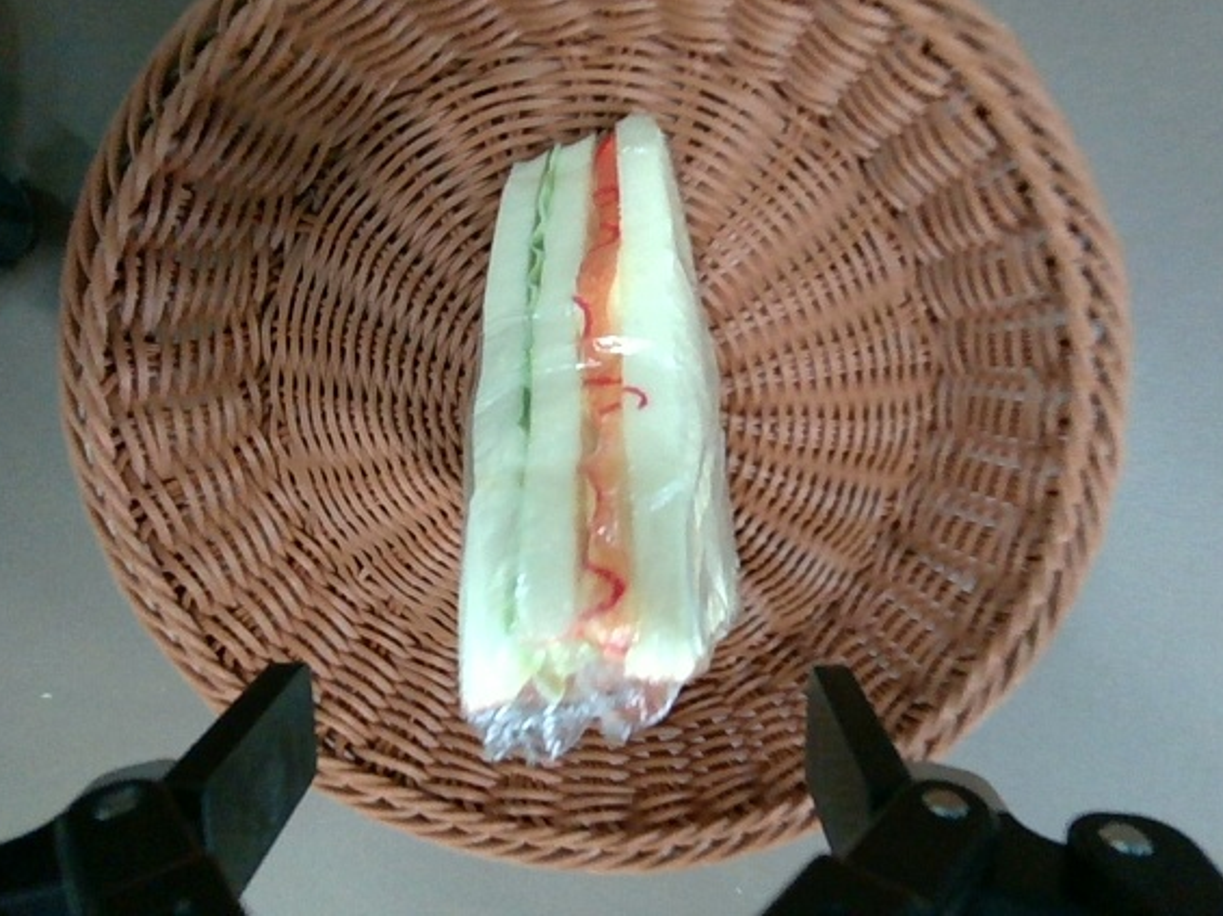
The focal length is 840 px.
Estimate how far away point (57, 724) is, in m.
0.331
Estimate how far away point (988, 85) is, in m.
0.202
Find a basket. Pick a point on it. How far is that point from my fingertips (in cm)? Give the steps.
Where the fingertips would meet: at (566, 676), depth ~ 16.3 cm
Basket: at (949, 202), depth ~ 23.3 cm
Ahead = object depth - fingertip depth = 23.3 - 16.3 = 7.0 cm
Right of the fingertips ~ 10.1 cm
Down from the fingertips ~ -11.0 cm
Distance = sqrt(ahead**2 + right**2 + down**2) = sqrt(7.0**2 + 10.1**2 + (-11.0)**2) = 16.5 cm
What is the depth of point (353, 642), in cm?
28.9
